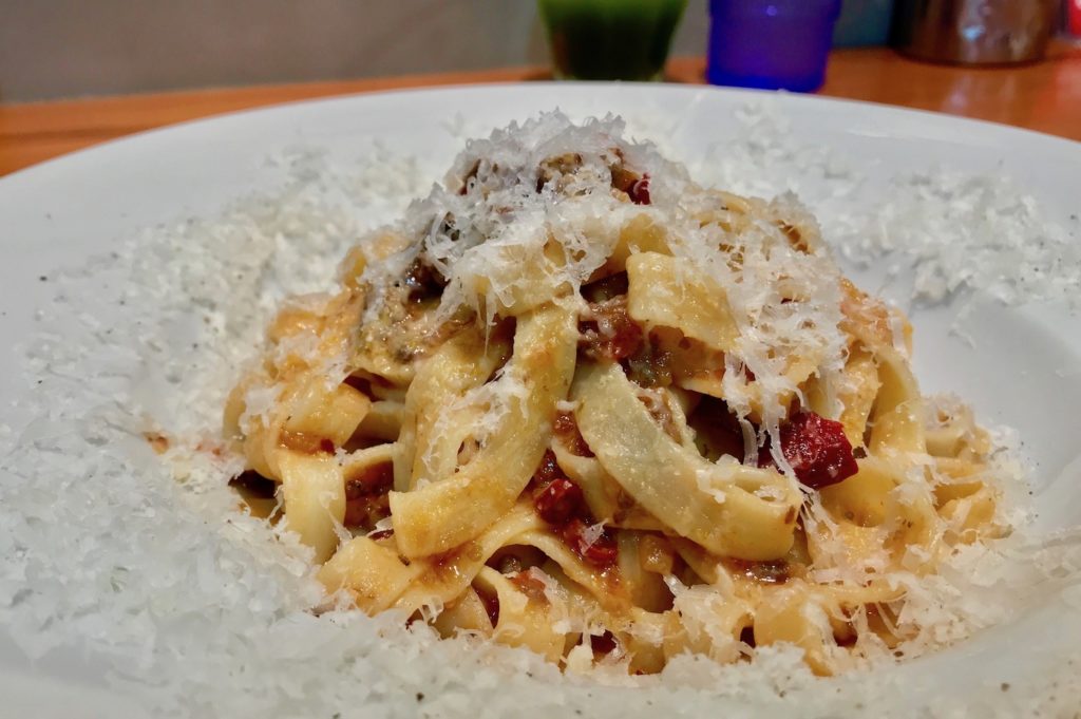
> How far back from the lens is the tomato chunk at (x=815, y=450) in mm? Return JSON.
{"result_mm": 227}
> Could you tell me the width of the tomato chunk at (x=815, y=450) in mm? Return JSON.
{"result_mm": 11}
